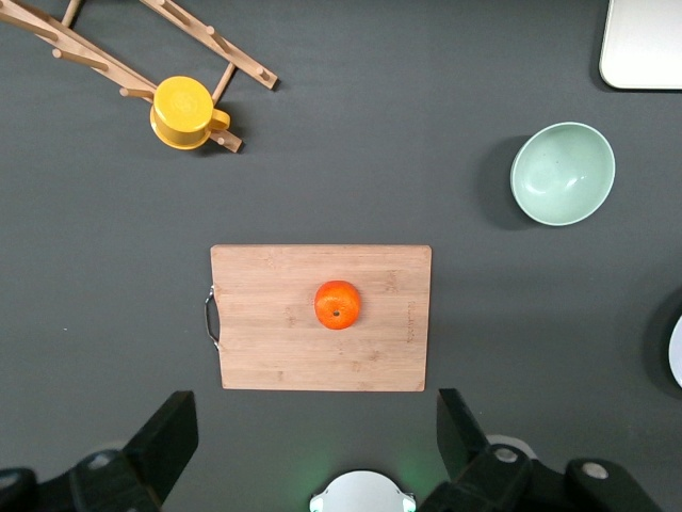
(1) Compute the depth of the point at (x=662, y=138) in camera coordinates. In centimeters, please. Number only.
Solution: 57.9
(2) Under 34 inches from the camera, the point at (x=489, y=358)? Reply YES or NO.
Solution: YES
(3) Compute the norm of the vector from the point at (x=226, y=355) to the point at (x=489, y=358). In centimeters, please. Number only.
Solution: 42.3
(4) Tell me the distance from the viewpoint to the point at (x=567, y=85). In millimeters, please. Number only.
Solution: 567
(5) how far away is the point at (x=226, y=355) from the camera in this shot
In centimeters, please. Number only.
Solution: 66.2
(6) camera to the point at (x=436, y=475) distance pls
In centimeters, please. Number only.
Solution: 71.5
